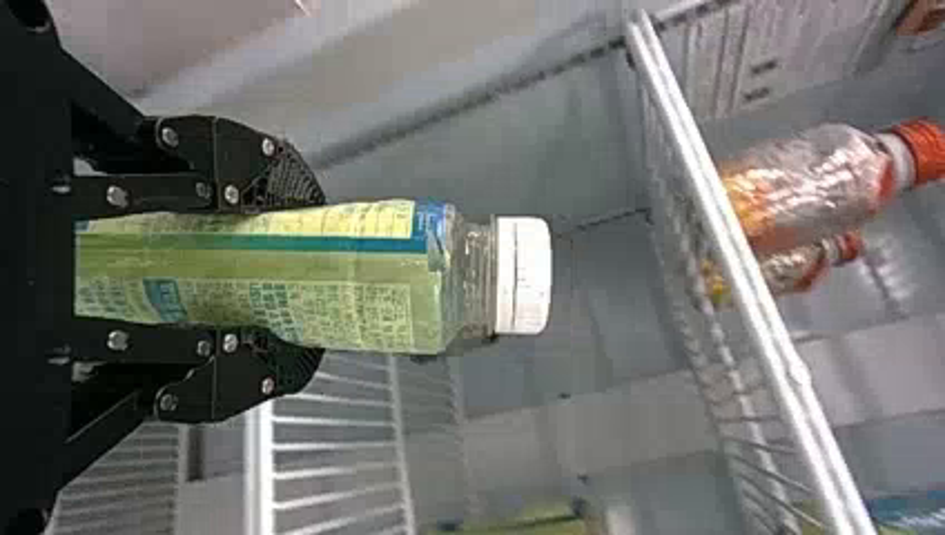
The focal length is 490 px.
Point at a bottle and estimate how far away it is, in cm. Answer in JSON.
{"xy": [384, 275], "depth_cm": 14.6}
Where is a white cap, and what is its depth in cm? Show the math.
Position in the image: (522, 235)
Edge pixels: (523, 333), (525, 220)
Size in pixels = sqrt((525 - 523)**2 + (333 - 220)**2) = 113 px
True size ~ 3.8 cm
Distance = focal length * true size / size in pixels = 490 * 3.8 / 113 = 16.5 cm
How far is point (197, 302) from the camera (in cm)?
15.3
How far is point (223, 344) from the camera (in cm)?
13.3
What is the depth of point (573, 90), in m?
0.363
